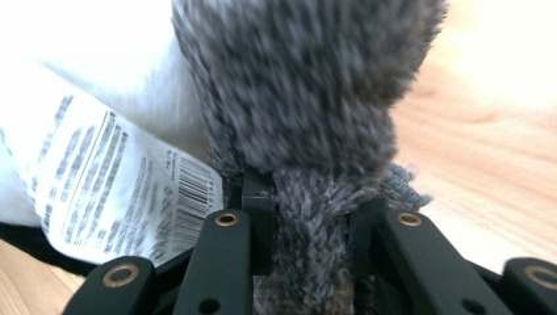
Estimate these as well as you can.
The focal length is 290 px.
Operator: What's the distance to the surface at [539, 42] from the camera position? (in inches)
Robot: 6.6 in
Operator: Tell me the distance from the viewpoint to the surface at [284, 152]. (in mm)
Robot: 79 mm
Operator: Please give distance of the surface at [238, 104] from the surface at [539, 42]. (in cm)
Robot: 19.5 cm
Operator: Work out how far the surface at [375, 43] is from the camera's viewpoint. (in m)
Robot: 0.063 m
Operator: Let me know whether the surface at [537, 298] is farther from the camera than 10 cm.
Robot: no
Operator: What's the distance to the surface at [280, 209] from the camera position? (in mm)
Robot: 79 mm
